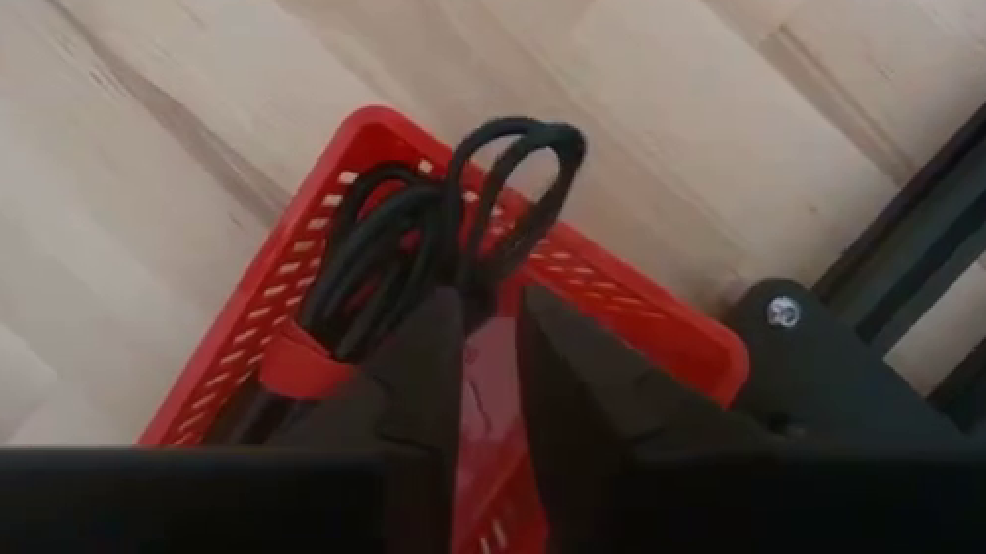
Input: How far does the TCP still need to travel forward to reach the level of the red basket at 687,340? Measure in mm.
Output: about 42 mm
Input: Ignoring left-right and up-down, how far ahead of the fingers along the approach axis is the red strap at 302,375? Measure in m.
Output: about 0.040 m
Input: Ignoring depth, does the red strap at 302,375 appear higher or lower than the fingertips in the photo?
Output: lower
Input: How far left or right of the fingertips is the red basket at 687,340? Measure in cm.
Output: right by 5.4 cm
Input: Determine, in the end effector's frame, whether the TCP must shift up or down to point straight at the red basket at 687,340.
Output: down
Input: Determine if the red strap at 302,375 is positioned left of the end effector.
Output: yes
